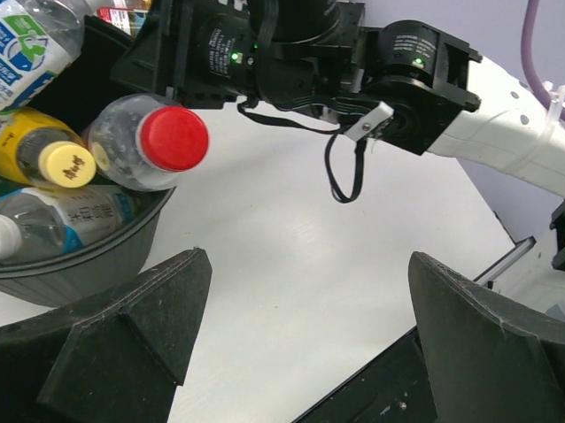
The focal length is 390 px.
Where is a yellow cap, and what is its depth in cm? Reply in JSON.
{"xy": [67, 166], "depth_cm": 25.5}
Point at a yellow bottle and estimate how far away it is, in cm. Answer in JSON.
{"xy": [34, 152], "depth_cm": 26.7}
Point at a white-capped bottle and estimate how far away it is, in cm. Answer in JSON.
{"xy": [42, 223], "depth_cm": 26.8}
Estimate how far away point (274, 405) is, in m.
0.524
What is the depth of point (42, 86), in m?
0.292
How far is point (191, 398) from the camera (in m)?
0.491
